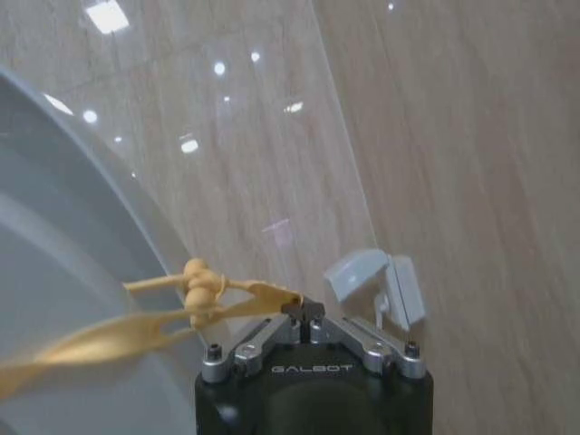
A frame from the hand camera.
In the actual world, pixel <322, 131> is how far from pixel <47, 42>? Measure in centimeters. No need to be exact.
61 centimeters

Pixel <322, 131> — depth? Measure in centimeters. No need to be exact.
63 centimeters

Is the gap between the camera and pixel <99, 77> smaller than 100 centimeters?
yes

